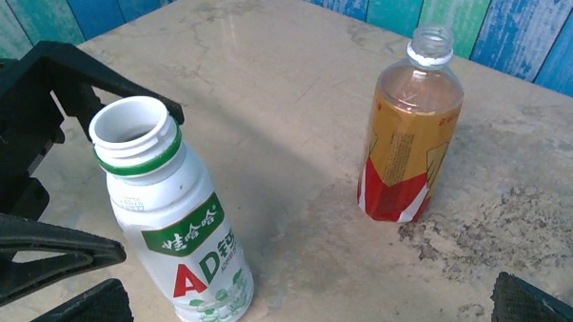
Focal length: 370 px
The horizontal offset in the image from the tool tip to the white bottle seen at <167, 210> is 2.8 in to the left.
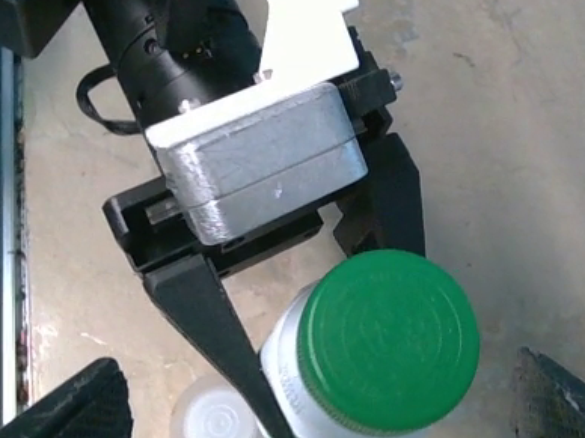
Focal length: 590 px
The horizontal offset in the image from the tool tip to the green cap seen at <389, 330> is 0.6 in to the right.
